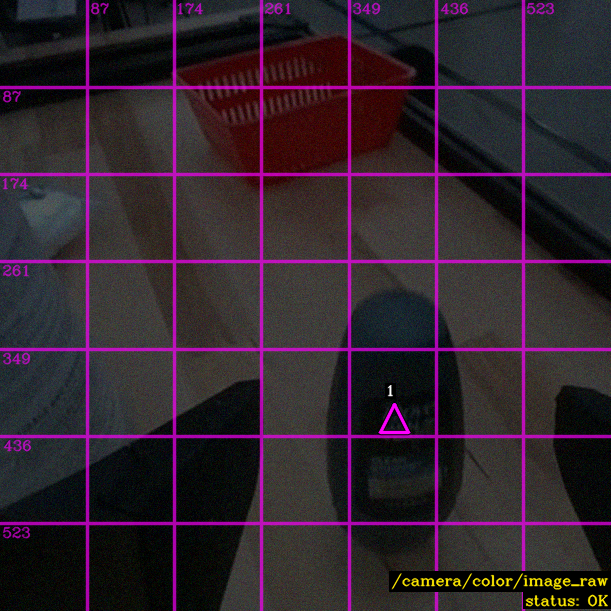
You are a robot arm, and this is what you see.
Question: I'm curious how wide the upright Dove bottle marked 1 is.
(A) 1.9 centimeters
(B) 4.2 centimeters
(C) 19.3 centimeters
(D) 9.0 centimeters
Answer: (B)

